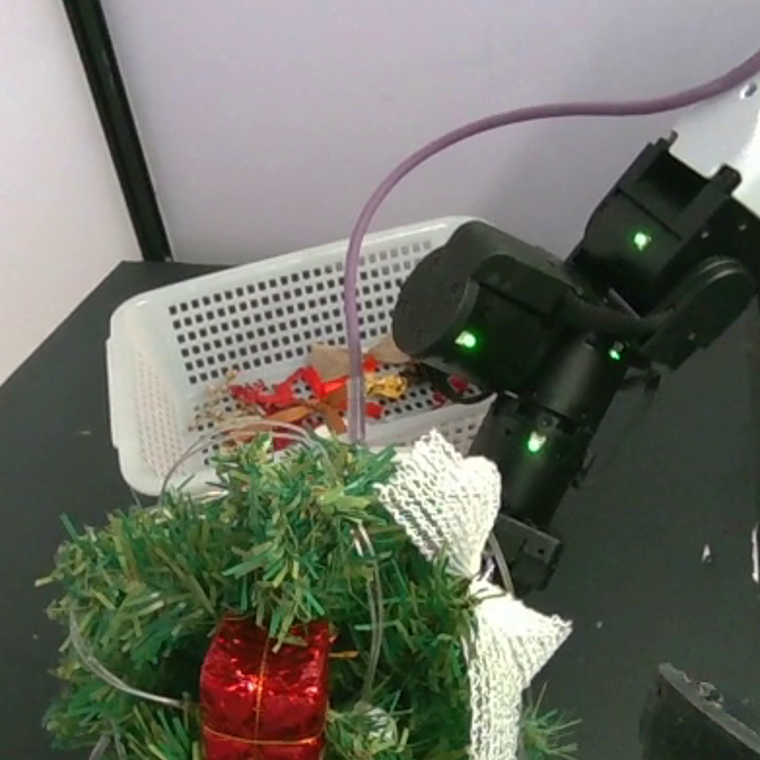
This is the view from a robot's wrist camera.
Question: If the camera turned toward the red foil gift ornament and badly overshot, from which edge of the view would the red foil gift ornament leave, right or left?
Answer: Right

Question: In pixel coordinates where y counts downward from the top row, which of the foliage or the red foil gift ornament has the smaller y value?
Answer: The foliage

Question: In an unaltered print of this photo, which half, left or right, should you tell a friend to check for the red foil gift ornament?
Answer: Left

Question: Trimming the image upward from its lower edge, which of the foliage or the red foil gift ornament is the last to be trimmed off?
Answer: The foliage

